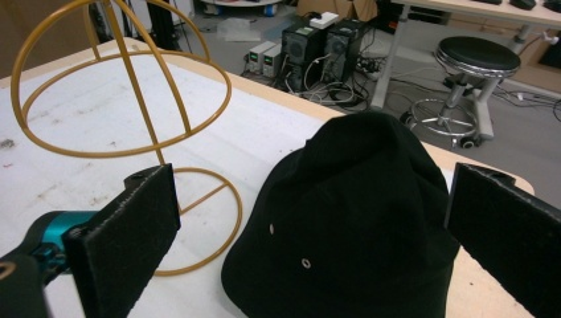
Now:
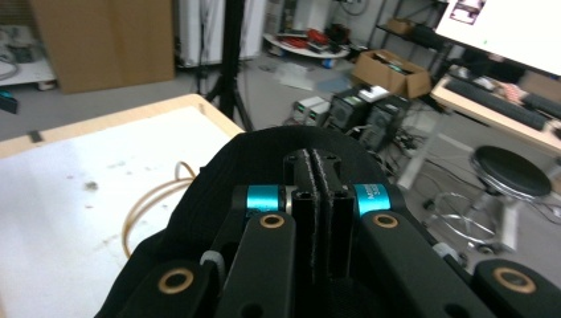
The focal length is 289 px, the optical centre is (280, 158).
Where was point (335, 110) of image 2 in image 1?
[289, 46]
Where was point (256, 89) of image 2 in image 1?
[201, 52]
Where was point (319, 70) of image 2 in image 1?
[262, 20]
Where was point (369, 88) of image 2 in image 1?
[319, 15]
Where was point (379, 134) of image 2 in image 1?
[339, 62]
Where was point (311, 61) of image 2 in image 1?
[252, 13]
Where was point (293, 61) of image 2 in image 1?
[232, 17]
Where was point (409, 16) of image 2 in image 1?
out of view
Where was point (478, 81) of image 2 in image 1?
out of view
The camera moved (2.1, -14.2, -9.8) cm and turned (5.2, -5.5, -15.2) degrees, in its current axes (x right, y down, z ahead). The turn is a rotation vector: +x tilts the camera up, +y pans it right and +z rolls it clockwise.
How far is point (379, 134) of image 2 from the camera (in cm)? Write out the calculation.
Match in image 1: (339, 62)
Lens distortion: small
Corrected for the turn = (339, 62) rotated by (-5.2, 5.5, 15.2) degrees = (387, 110)
Parallax in y = 110 − 134 = -24 px
Pixels from centre = 110 − 158 = -48 px
Depth = (focal length × move down − pixels from centre × move ahead) / parallax = (289 × (-14.2) − (-48) × (-9.8)) / (-24) = (-4103.8 − 470.4) / (-24) = -4574.2 / (-24) = 190.6 cm
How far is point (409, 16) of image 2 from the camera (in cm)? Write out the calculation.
Match in image 1: out of view, so can't triangulate
Depth ≈ 308.1 cm
